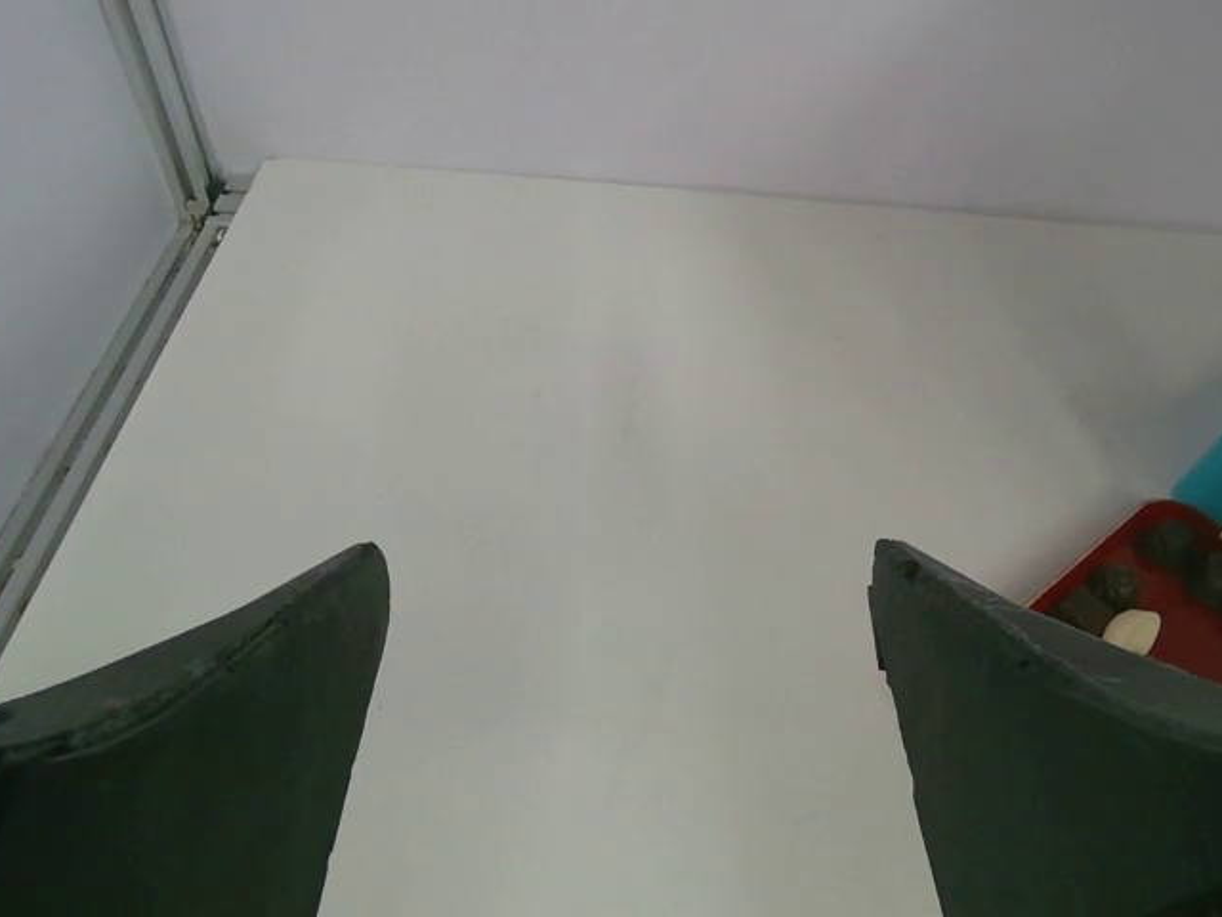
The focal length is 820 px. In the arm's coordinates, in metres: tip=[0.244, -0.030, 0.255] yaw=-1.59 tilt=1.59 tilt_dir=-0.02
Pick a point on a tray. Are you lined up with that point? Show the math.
Tray: at (1159, 528)
Going straight down, the gripper lands at: (579, 901)
Error right in the picture ≈ 0.331 m
Error up in the picture ≈ 0.195 m
Picture right, in the arm's axes = (cos(yaw), sin(yaw)) = (cos(-1.59), sin(-1.59)) = (-0.019, -1.000)
Picture up, in the arm's axes = (-sin(yaw), cos(yaw)) = (1.000, -0.019)
Move = error right · picture right + error up · picture up = 0.331 · (-0.019, -1.000) + 0.195 · (1.000, -0.019) = (0.189, -0.335) m
Goal = tip + move = (0.244, -0.030) + (0.189, -0.335) = (0.433, -0.365) m
Length of the move = √(0.189² + (-0.335)²) = 0.385 m
Lined up (within 0.02 m)? 0.385 ≥ 0.02, so no
